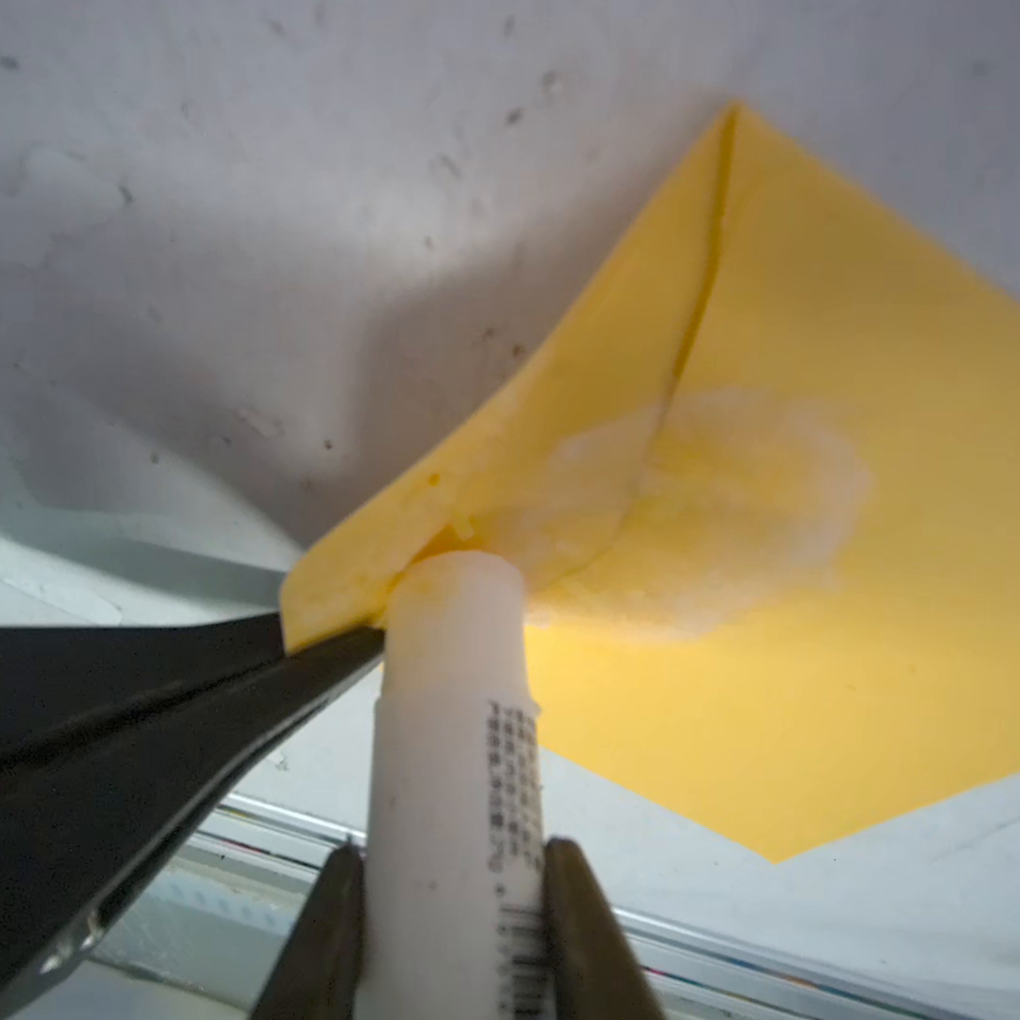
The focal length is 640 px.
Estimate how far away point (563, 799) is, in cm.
16.0
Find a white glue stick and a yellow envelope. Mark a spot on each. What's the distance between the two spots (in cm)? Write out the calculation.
White glue stick: pixel (455, 1000), depth ≈ 6.8 cm
Yellow envelope: pixel (887, 557), depth ≈ 9.3 cm
Difference in the image plane ≈ 7.6 cm
Depth difference = 9.3 - 6.8 = 2.5 cm
Distance = √(difference in the image plane² + depth difference²) = √(7.6² + 2.5²) = 8.0 cm
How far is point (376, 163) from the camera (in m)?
0.074
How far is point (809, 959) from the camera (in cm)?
19.1
